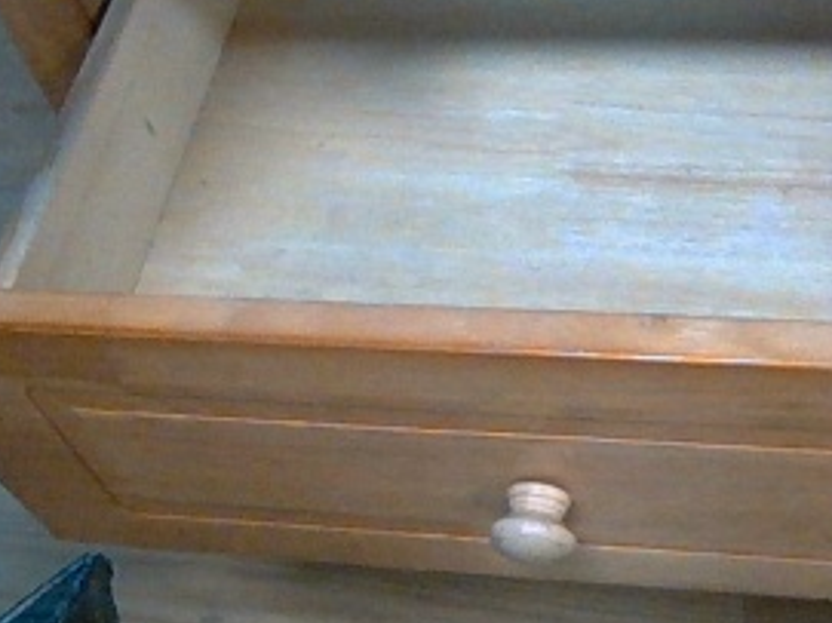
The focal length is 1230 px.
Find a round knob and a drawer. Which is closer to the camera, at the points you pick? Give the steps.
Round knob: pixel (529, 535), depth ≈ 33.8 cm
Drawer: pixel (741, 234), depth ≈ 43.9 cm
Comparison: 33.8 < 43.9
Closer: round knob
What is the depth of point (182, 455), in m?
0.366
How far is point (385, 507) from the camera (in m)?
0.378
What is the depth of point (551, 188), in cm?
46.1
